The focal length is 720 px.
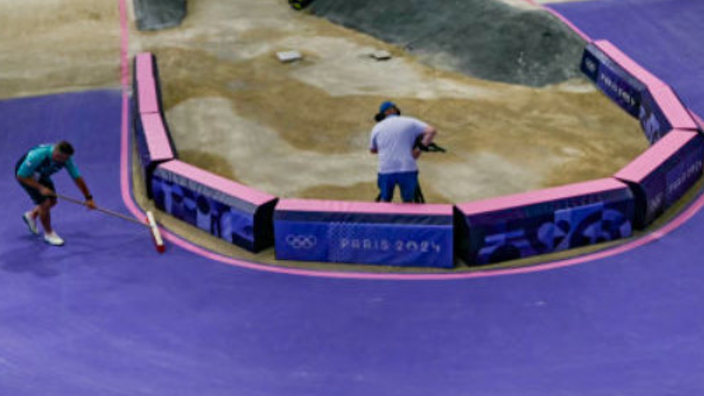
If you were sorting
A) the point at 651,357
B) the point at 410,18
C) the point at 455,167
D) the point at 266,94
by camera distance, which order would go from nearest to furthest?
the point at 651,357
the point at 455,167
the point at 266,94
the point at 410,18

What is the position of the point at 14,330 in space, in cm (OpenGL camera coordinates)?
(-318, -126, -676)

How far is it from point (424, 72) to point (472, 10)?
2.35 metres

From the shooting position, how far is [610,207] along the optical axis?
831cm

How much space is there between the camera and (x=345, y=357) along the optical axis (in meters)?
6.40

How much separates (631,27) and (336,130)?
7.24 metres

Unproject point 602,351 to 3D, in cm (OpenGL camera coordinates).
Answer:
(221, -136, -637)

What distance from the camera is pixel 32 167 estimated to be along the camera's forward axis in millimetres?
8413

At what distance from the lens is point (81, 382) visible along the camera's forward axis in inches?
232

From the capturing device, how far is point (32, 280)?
7.80 m

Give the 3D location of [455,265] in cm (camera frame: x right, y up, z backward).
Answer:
(116, -76, -813)

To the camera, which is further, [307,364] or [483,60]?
[483,60]

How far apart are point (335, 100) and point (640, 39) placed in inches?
250

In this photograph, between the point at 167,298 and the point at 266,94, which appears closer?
the point at 167,298

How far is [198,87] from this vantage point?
48.4ft

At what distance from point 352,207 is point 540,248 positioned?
2200 millimetres

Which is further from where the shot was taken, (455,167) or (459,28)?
(459,28)

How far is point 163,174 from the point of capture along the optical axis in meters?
9.37

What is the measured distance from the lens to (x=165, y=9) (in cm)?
2035

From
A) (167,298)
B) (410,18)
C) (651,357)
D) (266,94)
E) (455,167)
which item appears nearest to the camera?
(651,357)

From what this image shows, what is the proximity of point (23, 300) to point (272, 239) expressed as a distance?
2.76 meters

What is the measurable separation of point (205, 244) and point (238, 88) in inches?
256

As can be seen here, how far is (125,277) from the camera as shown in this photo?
7893 millimetres
